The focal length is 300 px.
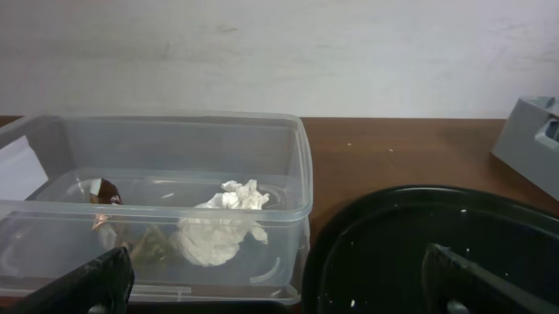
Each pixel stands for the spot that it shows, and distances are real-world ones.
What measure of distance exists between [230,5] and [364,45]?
26.2 centimetres

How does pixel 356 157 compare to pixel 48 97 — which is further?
pixel 48 97

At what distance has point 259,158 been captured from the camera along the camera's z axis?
0.399 meters

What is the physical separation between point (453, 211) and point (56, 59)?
2.299 feet

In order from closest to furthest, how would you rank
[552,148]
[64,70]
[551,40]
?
[552,148] → [64,70] → [551,40]

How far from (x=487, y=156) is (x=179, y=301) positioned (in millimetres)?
545

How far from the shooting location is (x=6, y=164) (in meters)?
0.307

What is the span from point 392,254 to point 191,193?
0.831 ft

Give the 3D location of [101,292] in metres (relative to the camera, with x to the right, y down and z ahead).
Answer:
(-0.048, 0.036, 0.079)

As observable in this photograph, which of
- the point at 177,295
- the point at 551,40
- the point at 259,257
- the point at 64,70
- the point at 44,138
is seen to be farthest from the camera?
the point at 551,40

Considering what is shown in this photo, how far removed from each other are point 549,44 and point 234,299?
0.767m

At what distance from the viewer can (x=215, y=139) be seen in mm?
384

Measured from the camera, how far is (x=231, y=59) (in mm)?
565

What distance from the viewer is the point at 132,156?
0.402m

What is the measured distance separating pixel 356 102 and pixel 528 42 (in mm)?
361

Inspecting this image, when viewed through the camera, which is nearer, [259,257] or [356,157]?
[259,257]

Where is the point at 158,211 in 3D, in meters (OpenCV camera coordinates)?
(-0.086, 0.039, 0.211)

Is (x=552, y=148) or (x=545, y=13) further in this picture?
(x=545, y=13)

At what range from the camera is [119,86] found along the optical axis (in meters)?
0.574

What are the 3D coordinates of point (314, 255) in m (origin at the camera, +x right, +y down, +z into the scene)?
(0.035, 0.098, 0.296)

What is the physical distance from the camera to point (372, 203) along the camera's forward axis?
1.225ft

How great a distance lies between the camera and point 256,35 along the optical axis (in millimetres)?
547

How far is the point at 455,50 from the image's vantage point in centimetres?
59.1
